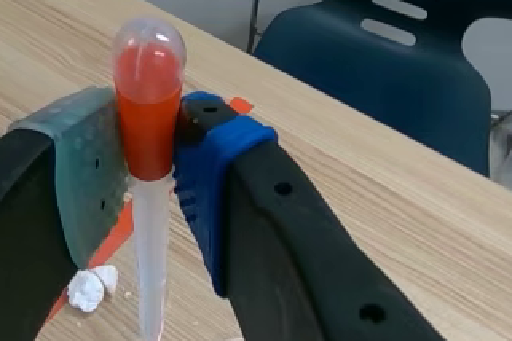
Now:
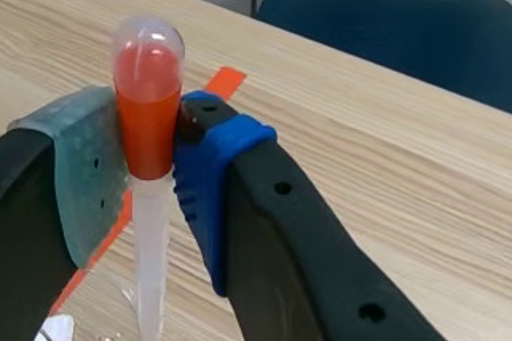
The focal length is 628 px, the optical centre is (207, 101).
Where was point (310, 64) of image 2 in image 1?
[304, 103]
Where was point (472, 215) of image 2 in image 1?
[416, 233]
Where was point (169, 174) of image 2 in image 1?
on the gripper
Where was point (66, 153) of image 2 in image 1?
on the gripper
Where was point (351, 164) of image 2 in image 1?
[329, 184]
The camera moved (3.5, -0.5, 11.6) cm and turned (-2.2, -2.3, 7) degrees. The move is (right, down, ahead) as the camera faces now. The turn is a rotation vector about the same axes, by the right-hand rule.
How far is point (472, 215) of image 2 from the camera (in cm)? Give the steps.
Match in image 1: (416, 233)
Lens distortion: small
With the camera's turn undone = (416, 233) rotated by (2.2, 2.3, -7) degrees = (456, 182)
Shift in y = 182 - 215 = -33 px
Pixels from centre = 182 - 101 = 81 px
Depth = (focal length * move down - pixels from centre * move ahead) / shift = (628 * (-0.5) - 81 * 11.6) / (-33) = (-314 - 939.6) / (-33) = -1253.6 / (-33) = 38.0 cm
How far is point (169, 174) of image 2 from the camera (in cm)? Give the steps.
Match in image 1: it moves with the camera, so can't triangulate
Estimated depth ~ 12.2 cm
